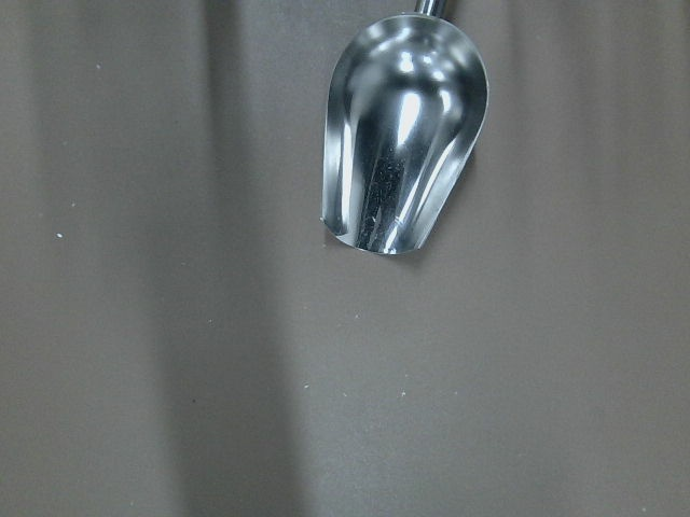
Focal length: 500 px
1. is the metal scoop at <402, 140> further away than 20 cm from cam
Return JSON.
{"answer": true}
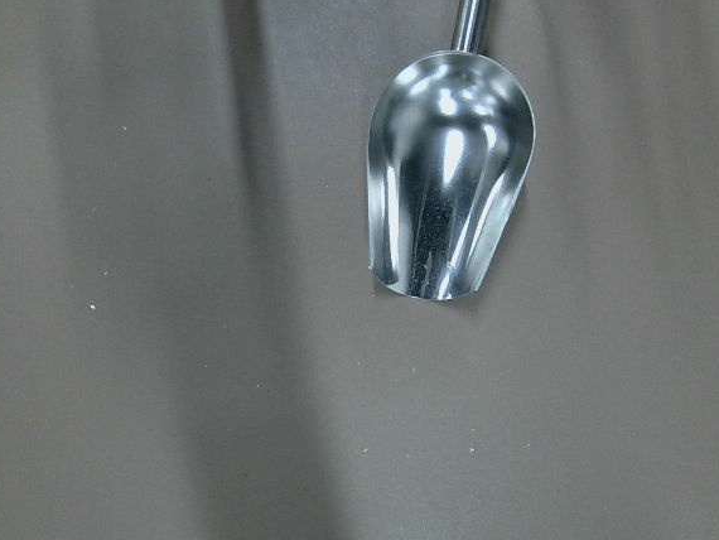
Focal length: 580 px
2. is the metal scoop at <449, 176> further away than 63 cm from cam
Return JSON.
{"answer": false}
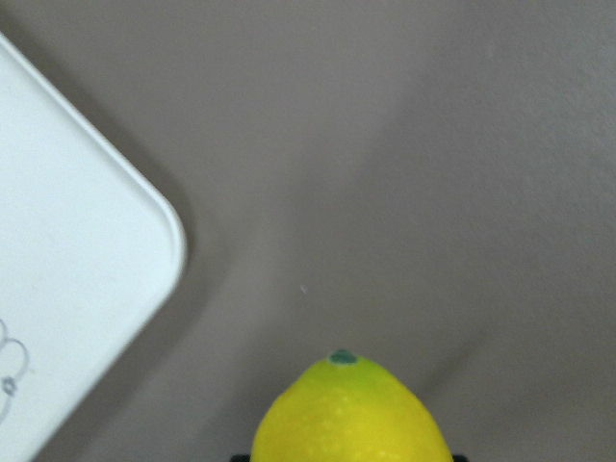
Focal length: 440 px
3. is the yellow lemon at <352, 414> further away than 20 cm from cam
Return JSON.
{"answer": false}
